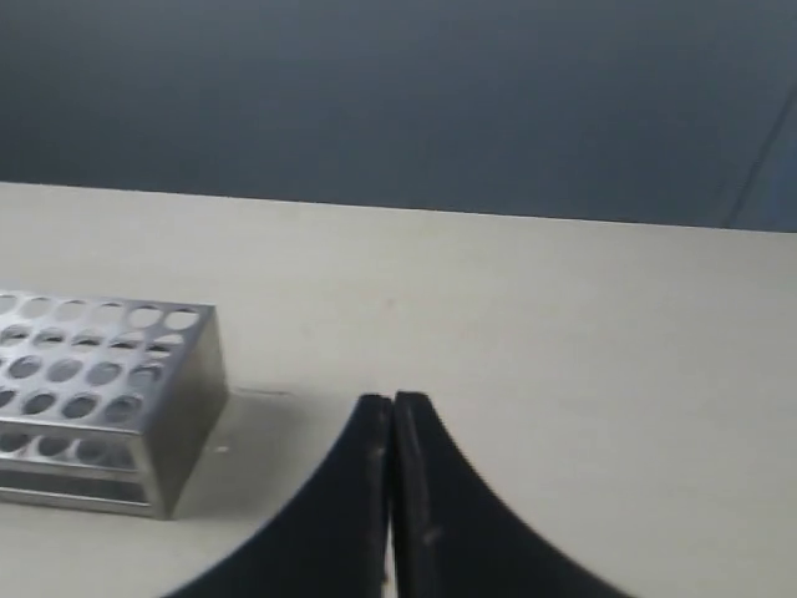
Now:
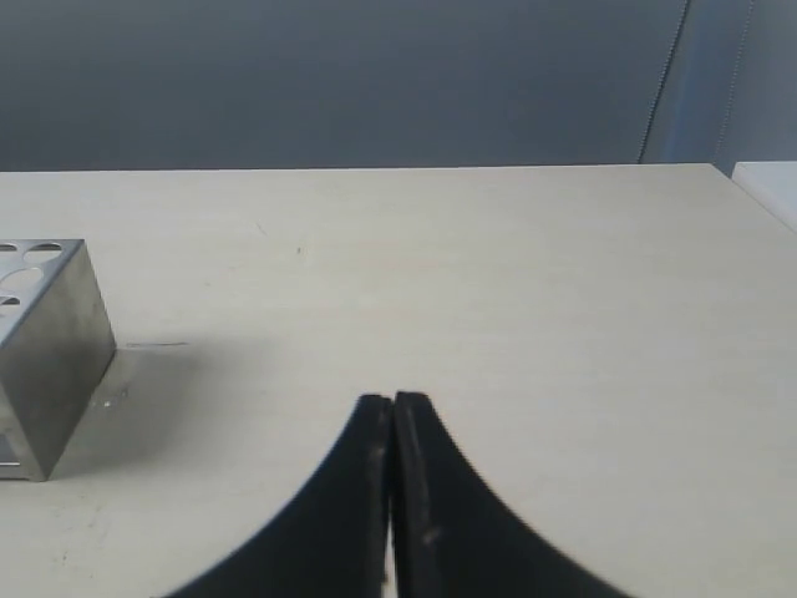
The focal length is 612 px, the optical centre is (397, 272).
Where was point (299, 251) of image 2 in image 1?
[389, 306]
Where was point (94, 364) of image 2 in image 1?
[210, 412]
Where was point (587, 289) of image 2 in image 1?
[662, 385]
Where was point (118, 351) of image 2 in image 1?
[230, 396]
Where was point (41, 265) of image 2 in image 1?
[180, 332]
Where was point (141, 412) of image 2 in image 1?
[246, 461]
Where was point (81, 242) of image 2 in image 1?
[213, 308]
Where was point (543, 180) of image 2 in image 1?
[630, 251]
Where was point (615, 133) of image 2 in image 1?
[709, 193]
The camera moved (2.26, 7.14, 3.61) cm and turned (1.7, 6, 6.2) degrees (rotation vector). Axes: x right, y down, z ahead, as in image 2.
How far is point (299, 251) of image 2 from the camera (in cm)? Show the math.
In image 1: (389, 306)
Lens distortion: small
Without the rotation = (389, 306) rotated by (-1.7, -6, -6.2) degrees = (329, 329)
Parallax in y = 329 - 251 = 78 px
Pixels from centre = 329 - 272 = 57 px
Depth = (focal length * move down - pixels from centre * move ahead) / parallax = (612 * 7.14 - 57 * 3.61) / 78 = (4369.68 - 205.77) / 78 = 4163.91 / 78 = 53.4 cm
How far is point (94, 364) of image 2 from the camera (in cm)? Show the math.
In image 1: (210, 412)
Lens distortion: small
Without the rotation = (210, 412) rotated by (-1.7, -6, -6.2) degrees = (154, 461)
Parallax in y = 461 - 364 = 97 px
Pixels from centre = 461 - 272 = 189 px
Depth = (focal length * move down - pixels from centre * move ahead) / parallax = (612 * 7.14 - 189 * 3.61) / 97 = (4369.68 - 682.29) / 97 = 3687.39 / 97 = 38.0 cm
